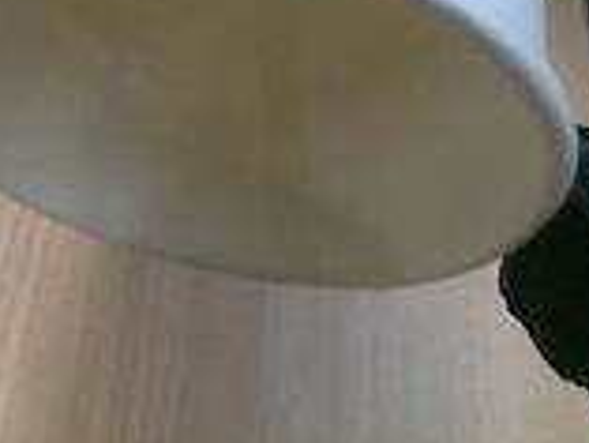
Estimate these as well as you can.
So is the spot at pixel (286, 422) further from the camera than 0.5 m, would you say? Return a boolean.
false
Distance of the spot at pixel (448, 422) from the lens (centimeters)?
23.0 cm
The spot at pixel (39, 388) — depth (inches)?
7.5 in
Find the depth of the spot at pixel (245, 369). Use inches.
8.4 in
